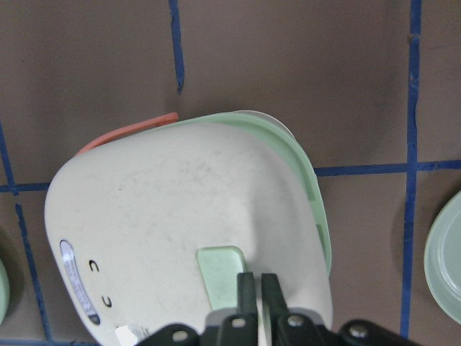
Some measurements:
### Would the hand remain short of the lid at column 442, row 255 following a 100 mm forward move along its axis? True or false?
True.

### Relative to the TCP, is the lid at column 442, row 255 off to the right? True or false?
True.

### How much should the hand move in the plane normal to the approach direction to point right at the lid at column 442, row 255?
Right: 218 mm, down: 51 mm.

